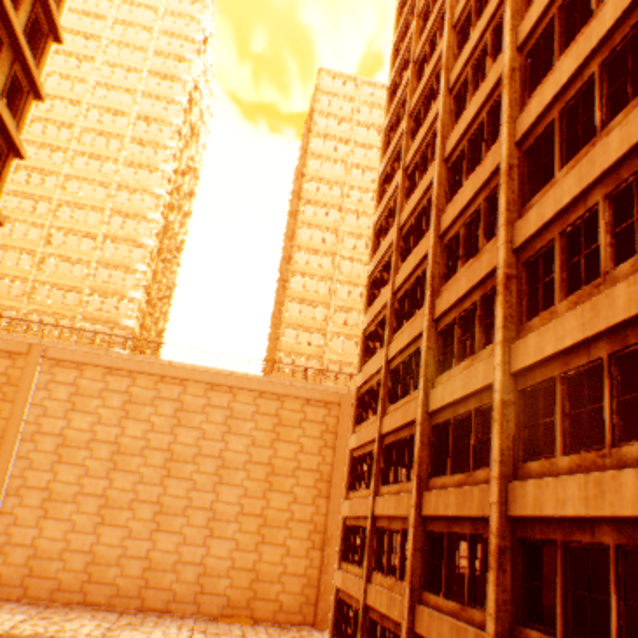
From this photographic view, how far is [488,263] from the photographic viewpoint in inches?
566

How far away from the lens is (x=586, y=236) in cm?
1265

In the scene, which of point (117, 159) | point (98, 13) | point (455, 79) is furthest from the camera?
point (98, 13)

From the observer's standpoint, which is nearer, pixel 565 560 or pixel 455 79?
pixel 565 560

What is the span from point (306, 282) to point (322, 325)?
206 inches

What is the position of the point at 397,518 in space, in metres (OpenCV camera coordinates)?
(2.60, 6.58, 17.92)

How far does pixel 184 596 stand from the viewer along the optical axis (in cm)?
4034

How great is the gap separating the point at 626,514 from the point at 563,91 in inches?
359

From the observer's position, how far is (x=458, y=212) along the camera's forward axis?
1734 cm

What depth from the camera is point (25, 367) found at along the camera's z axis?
43.5m

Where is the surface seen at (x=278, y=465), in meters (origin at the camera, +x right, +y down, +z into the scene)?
(-3.21, 11.99, 44.67)

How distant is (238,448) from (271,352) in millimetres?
19047

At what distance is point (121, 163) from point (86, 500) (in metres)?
36.1

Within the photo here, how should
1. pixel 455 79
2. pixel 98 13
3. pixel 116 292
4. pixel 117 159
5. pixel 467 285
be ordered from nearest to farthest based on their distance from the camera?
pixel 467 285, pixel 455 79, pixel 116 292, pixel 117 159, pixel 98 13

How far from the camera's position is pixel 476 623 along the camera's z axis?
38.1 ft

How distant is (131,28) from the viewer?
67.4 metres

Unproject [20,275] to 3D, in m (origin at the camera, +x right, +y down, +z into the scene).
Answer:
(-28.93, -4.05, 55.38)

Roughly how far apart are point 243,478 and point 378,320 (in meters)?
23.7

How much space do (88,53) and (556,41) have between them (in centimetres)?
6460

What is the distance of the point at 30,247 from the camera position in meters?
56.5

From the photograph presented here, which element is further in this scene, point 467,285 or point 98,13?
point 98,13

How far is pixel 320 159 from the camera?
66.2 metres

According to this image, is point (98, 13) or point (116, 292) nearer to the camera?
point (116, 292)
